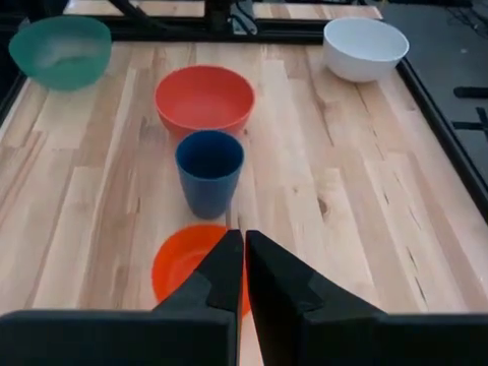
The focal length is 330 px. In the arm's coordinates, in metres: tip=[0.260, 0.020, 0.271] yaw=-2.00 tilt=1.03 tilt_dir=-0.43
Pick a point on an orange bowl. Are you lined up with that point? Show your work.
Orange bowl: pixel (185, 248)
Going straight down, the gripper lands: below the image
Error right in the image ≈ -0.041 m
Error up in the image ≈ 0.134 m
Image right, in the arm's axes = (cos(yaw), sin(yaw)) = (cos(-2.00), sin(-2.00)) = (-0.416, -0.909)
Image up, in the arm's axes = (-sin(yaw), cos(yaw)) = (0.909, -0.416)
Move = error right × image right + error up × image up = -0.041 × (-0.416, -0.909) + 0.134 × (0.909, -0.416) = (0.139, -0.018) m
New position = tip + move = (0.260, 0.020) + (0.139, -0.018) = (0.399, 0.002) m
Distance to move = √(0.139² + (-0.018)²) = 0.140 m
Lined up (within 0.02 m)? 0.140 ≥ 0.02, so no
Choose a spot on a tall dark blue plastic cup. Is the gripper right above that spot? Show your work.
Tall dark blue plastic cup: pixel (210, 150)
Going straight down, the gripper lands: below the image
Error right in the image ≈ -0.012 m
Error up in the image ≈ 0.237 m
Image right, in the arm's axes = (cos(yaw), sin(yaw)) = (cos(-2.00), sin(-2.00)) = (-0.416, -0.909)
Image up, in the arm's axes = (-sin(yaw), cos(yaw)) = (0.909, -0.416)
Move = error right × image right + error up × image up = -0.012 × (-0.416, -0.909) + 0.237 × (0.909, -0.416) = (0.220, -0.088) m
New position = tip + move = (0.260, 0.020) + (0.220, -0.088) = (0.480, -0.068) m
Distance to move = √(0.220² + (-0.088)²) = 0.237 m
Lined up (within 0.02 m)? 0.237 ≥ 0.02, so no
